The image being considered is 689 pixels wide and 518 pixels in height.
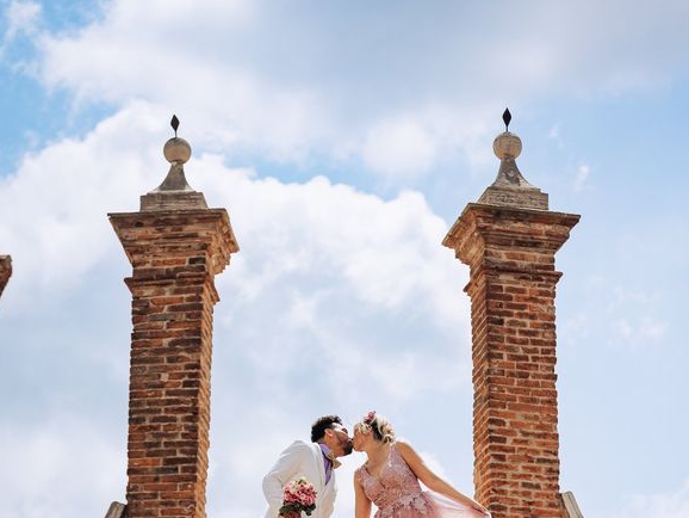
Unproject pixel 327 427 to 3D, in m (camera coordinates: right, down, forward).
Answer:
(-0.12, 1.16, 14.45)

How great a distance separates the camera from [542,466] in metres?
16.6

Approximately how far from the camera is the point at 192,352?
16679mm

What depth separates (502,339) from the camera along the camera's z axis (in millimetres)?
16898

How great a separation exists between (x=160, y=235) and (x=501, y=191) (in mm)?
2828

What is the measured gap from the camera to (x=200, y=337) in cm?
1673

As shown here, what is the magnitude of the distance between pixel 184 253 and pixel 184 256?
2 cm

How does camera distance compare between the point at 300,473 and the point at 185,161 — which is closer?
the point at 300,473

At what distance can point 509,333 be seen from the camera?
667 inches

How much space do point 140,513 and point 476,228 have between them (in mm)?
3563

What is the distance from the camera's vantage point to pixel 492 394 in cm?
1671

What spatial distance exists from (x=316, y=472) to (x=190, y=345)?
2.73 metres

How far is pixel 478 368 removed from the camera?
1704cm

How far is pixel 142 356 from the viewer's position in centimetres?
1670

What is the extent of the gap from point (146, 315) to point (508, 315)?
292 centimetres

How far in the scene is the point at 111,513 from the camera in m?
16.2

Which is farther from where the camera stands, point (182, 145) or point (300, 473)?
point (182, 145)

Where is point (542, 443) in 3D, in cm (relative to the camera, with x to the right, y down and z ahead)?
(158, 147, 1671)

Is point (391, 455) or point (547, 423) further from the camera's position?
point (547, 423)

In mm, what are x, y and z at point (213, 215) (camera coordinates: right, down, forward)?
(-1050, -350, 16898)

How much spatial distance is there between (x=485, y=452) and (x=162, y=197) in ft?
11.0
